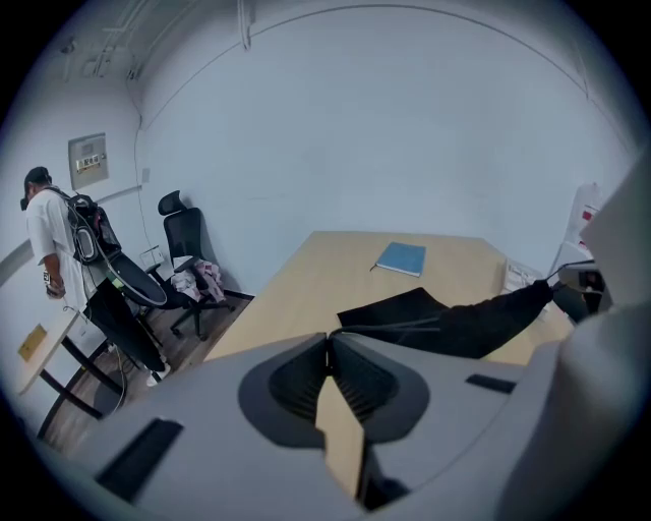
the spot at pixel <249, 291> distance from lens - 1.38 metres.
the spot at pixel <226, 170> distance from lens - 0.85 metres.
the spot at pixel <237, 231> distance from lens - 1.07 metres.
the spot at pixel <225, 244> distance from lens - 1.17 metres.
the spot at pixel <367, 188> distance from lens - 0.73 metres.
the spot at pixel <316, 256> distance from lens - 0.59 metres.
